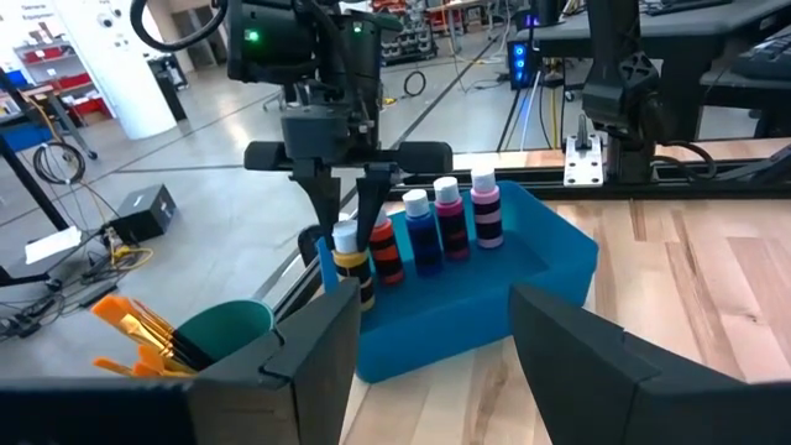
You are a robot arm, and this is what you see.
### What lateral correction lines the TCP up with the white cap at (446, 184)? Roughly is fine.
right 42 millimetres

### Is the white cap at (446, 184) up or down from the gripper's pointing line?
down

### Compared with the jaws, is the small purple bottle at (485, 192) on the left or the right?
right

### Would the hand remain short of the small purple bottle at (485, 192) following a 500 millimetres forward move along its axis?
no

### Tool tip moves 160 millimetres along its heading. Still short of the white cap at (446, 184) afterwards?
yes

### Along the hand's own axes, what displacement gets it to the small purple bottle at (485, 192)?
right 88 millimetres / down 66 millimetres / forward 352 millimetres

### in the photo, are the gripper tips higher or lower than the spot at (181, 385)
higher

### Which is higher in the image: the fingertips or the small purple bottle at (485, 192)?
the small purple bottle at (485, 192)

